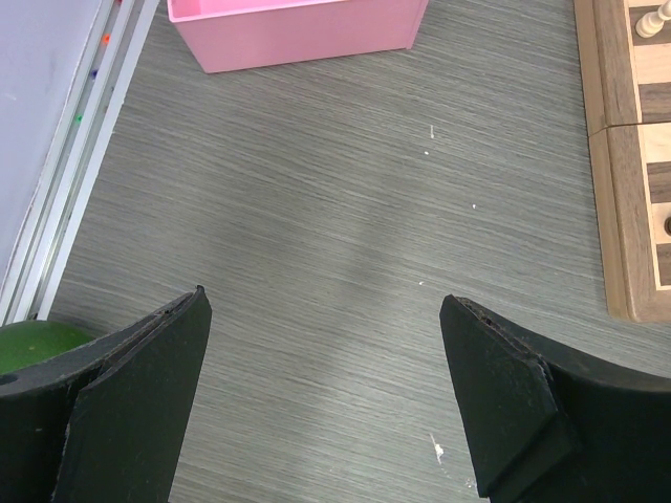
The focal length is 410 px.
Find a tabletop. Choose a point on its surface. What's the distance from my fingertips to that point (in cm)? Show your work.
Where the fingertips would meet: at (327, 304), depth ≈ 14.9 cm
Tabletop: at (356, 283), depth ≈ 31.6 cm
Forward = object depth − fingertip depth = 31.6 − 14.9 = 16.7 cm
Right of the fingertips ≈ 1.9 cm
Down from the fingertips ≈ 0.4 cm
Distance = √(forward² + right² + down²) = √(16.7² + 1.9² + 0.4²) = 16.8 cm
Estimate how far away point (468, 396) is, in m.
0.12
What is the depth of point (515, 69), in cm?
32.5
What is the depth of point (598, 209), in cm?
31.4
